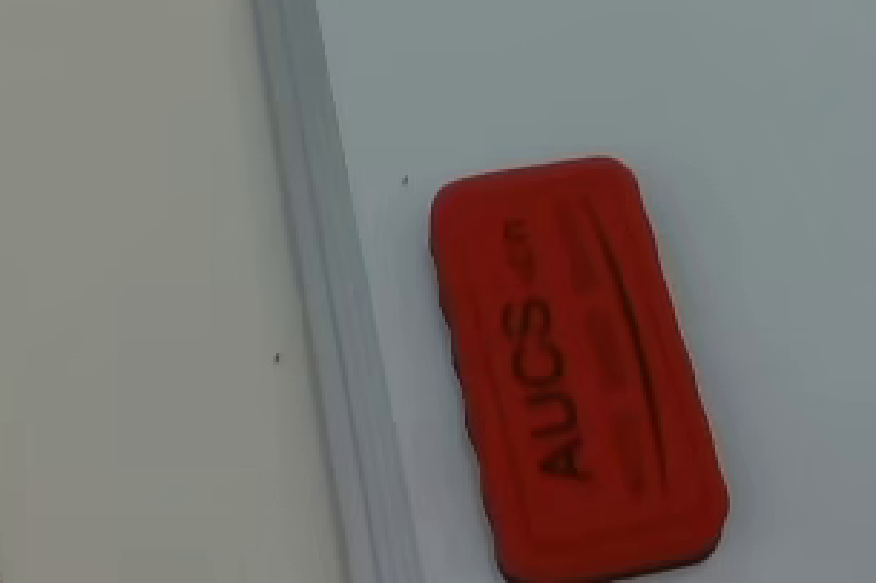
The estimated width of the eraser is 5.7 cm.
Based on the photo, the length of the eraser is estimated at 10.7 cm.
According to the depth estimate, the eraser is 42.0 cm from the camera.
